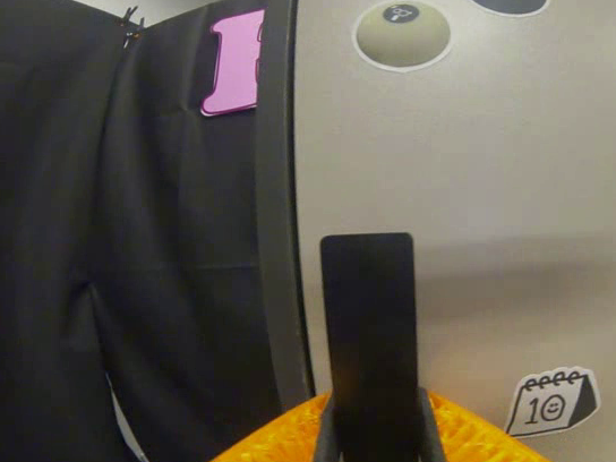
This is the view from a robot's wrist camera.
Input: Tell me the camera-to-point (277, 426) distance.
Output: 10.7 cm.
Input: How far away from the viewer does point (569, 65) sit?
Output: 11.0 cm.
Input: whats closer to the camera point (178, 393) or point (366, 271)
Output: Point (366, 271).
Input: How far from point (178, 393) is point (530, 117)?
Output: 91.6 cm.
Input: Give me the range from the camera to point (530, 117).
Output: 12.0 cm.
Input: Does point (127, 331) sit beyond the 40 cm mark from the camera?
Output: Yes.
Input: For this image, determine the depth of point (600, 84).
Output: 10.5 cm.
